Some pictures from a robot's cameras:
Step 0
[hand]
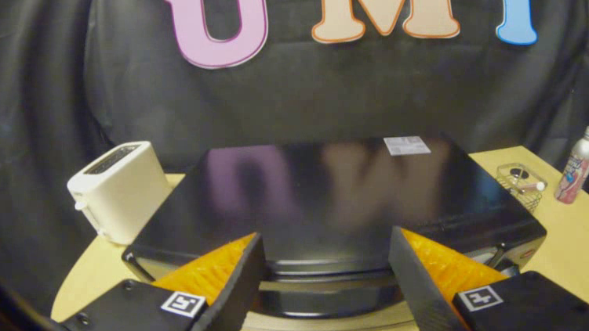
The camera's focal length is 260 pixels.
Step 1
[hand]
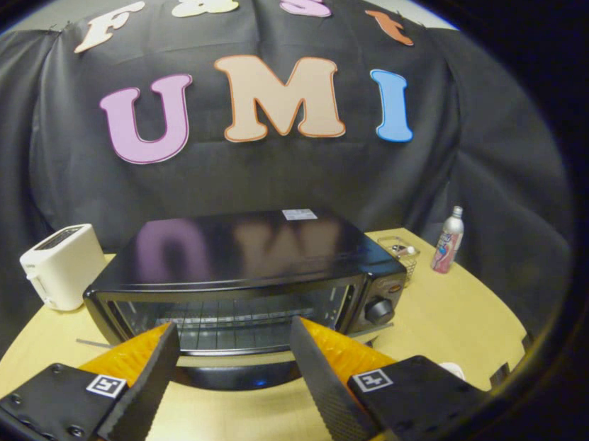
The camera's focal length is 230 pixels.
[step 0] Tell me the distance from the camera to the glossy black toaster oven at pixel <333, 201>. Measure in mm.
197

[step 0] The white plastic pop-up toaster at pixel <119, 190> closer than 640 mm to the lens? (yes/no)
yes

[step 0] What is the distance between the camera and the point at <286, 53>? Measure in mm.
509

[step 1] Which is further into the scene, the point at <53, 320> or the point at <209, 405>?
point at <53, 320>

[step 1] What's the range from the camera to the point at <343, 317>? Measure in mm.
241

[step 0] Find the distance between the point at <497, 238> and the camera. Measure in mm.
127

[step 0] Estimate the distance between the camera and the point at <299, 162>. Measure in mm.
260

